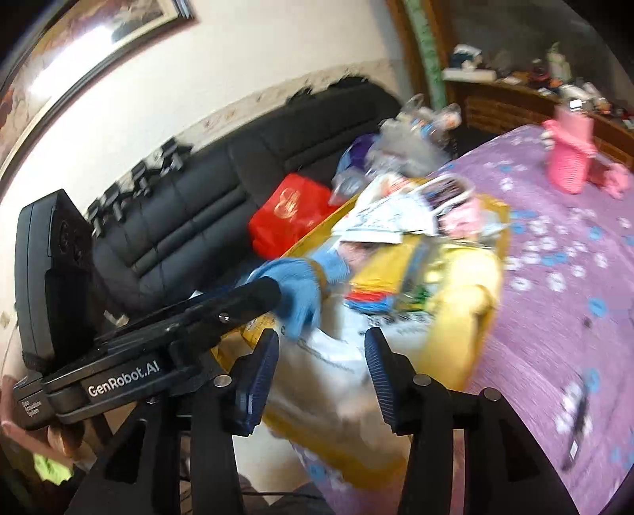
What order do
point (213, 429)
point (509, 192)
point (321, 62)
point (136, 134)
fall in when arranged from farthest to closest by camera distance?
point (321, 62)
point (136, 134)
point (509, 192)
point (213, 429)

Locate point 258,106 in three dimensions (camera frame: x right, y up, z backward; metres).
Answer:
(-0.343, 0.909, -1.093)

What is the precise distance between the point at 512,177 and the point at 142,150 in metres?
1.457

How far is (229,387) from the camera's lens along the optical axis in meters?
0.074

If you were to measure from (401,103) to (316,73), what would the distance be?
0.635m

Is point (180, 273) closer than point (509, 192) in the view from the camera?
No

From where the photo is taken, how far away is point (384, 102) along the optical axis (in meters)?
1.269

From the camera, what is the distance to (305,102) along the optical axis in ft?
3.602

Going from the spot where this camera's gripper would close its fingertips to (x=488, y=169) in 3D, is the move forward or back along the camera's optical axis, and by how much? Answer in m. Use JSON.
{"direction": "forward", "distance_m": 0.252}

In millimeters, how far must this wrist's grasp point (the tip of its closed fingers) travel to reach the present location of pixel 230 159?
1101

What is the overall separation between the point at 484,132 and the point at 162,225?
182.1 centimetres

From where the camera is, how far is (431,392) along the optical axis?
0.225 ft

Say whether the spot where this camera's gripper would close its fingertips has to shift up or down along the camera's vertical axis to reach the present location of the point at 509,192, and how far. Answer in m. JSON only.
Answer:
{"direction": "up", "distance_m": 0.177}

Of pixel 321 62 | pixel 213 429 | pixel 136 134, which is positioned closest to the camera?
pixel 213 429

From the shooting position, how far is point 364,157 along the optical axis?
103.1 cm

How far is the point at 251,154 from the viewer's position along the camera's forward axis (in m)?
1.026

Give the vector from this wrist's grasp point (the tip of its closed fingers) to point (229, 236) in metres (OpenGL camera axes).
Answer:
(-0.406, 0.196, -0.896)

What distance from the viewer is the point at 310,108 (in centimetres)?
107.0

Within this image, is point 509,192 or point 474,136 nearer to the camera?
point 509,192

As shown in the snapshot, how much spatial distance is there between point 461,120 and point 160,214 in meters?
1.797

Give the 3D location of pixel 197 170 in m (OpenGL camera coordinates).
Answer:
(-0.555, 0.461, -0.939)

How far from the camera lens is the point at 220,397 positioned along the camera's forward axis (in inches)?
2.73

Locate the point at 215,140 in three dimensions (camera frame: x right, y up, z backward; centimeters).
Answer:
(-55.7, 69.6, -107.4)

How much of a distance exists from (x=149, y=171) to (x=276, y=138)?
0.643 meters

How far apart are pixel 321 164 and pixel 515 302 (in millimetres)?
1167

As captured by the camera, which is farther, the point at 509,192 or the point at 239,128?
the point at 239,128

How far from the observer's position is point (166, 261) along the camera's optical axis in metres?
0.954
